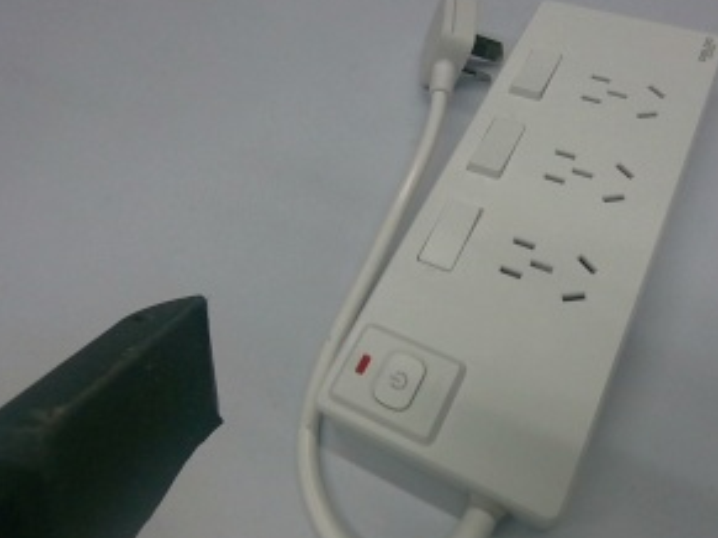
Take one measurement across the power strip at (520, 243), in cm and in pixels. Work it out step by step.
True size ≈ 8.3 cm
Opposite edges: (422, 209), (641, 286)
Apparent size = √((641 − 422)² + (286 − 209)²) = 232 px
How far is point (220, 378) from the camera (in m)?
0.211
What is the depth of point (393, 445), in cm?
16.7
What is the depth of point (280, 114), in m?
0.275
